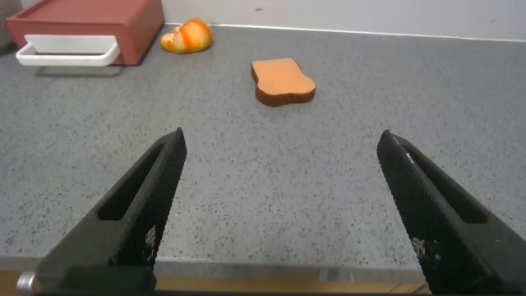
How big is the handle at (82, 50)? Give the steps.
True span ≈ 15.6 cm
Edge pixels: (19, 50), (119, 51)
Apparent span = sqrt((119 - 19)^2 + (51 - 50)^2) = 100 px
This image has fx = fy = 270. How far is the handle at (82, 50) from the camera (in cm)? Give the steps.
Depth = focal length * true span / apparent span = 270 * 15.6 / 100 = 42.1 cm
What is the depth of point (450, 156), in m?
0.357
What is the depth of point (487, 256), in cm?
6.4
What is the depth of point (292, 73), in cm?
45.3
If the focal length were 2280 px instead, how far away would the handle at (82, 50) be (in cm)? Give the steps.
Depth = focal length * true span / apparent span = 2280 * 15.6 / 100 = 355.7 cm
